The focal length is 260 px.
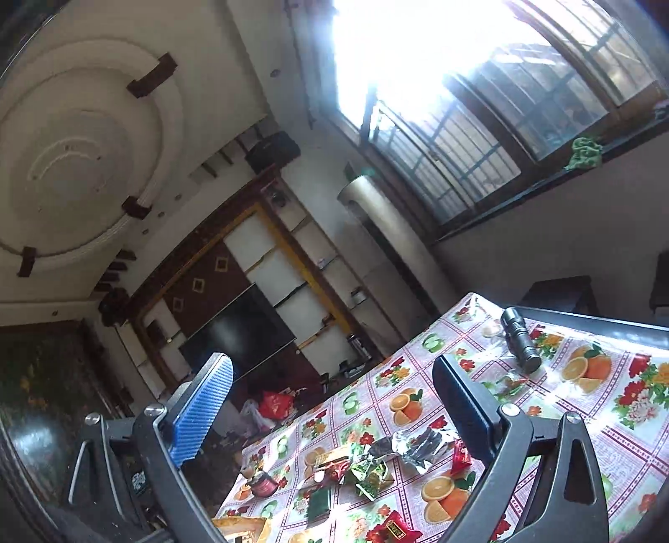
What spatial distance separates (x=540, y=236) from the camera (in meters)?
0.91

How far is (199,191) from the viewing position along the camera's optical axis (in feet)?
8.76

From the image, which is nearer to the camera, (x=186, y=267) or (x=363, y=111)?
(x=363, y=111)

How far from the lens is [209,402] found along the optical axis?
85mm

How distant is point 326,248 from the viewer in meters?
2.48

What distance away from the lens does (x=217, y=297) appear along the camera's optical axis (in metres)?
2.60

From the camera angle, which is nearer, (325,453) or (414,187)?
(325,453)

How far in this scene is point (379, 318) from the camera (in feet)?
7.84

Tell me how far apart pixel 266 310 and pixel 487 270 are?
1964 millimetres

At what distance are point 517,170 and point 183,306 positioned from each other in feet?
10.77

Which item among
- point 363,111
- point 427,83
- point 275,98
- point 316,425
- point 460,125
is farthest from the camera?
point 275,98

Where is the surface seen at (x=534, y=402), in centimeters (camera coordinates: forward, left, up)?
(24.3, -27.8, -16.4)

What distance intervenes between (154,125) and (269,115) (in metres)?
1.34

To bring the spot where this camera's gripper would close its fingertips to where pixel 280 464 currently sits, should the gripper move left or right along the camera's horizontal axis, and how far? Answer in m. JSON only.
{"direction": "left", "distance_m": 0.133}

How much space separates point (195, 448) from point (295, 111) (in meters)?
3.04

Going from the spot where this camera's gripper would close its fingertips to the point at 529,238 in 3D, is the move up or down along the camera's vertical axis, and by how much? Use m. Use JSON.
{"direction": "up", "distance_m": 0.258}

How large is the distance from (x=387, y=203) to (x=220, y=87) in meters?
1.83

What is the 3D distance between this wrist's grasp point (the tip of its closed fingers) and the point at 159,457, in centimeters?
9.7

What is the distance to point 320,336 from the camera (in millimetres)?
2515

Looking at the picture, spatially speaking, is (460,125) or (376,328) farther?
(376,328)

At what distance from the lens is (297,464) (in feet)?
1.65

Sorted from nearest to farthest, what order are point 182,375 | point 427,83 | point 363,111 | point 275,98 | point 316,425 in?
point 316,425, point 427,83, point 363,111, point 275,98, point 182,375

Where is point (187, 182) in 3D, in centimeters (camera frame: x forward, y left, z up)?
(254.5, 169.1, 118.2)

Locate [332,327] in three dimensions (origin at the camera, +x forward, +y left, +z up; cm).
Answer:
(250.5, -1.4, -44.0)

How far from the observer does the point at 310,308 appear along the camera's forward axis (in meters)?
2.53

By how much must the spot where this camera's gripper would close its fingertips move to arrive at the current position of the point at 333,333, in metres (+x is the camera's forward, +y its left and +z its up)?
(2.371, -0.025, -0.457)

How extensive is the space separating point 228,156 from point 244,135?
0.31 meters
